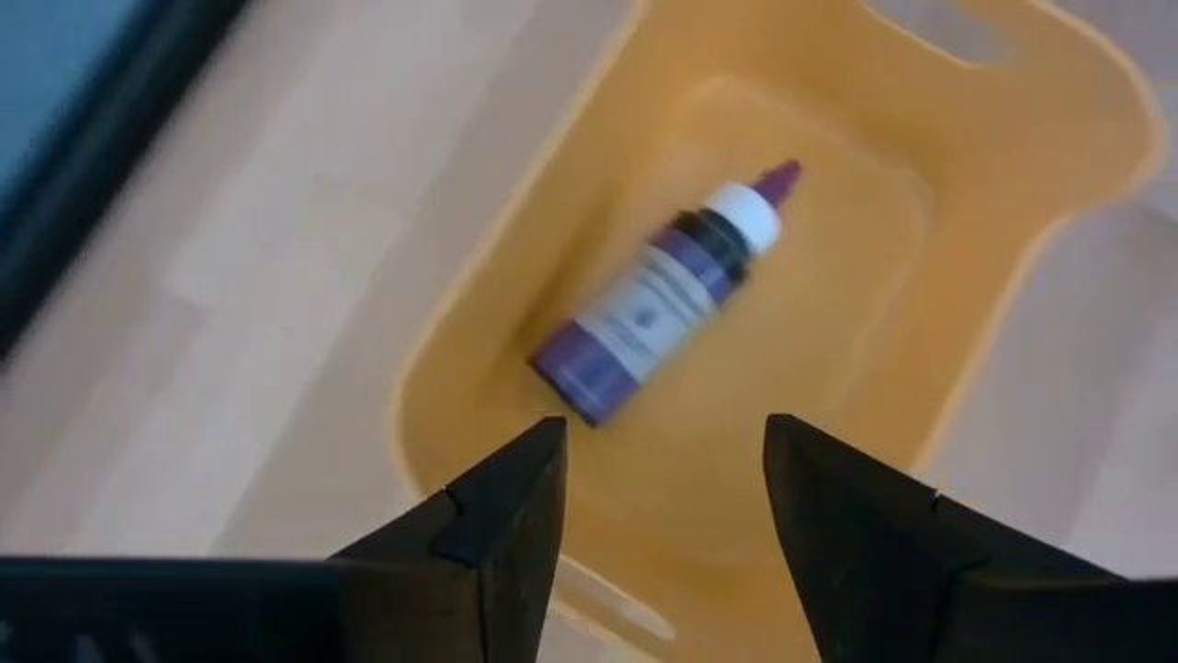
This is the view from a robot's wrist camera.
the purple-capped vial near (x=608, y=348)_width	3.1 cm.
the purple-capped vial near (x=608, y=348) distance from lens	19.1 cm.
